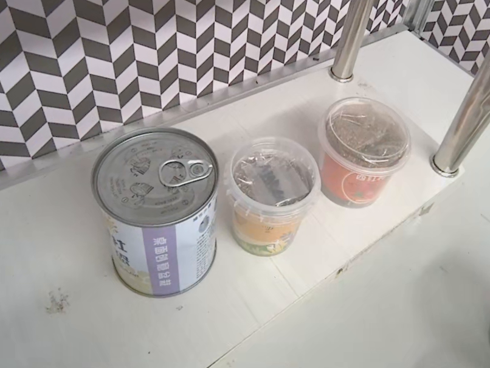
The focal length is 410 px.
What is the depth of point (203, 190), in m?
0.250
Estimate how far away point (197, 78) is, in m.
0.510
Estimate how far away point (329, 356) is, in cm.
34.2
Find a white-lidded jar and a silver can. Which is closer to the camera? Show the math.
White-lidded jar: pixel (272, 173), depth ≈ 29.2 cm
Silver can: pixel (155, 173), depth ≈ 25.1 cm
Compare the depths: 25.1 < 29.2
Closer: silver can
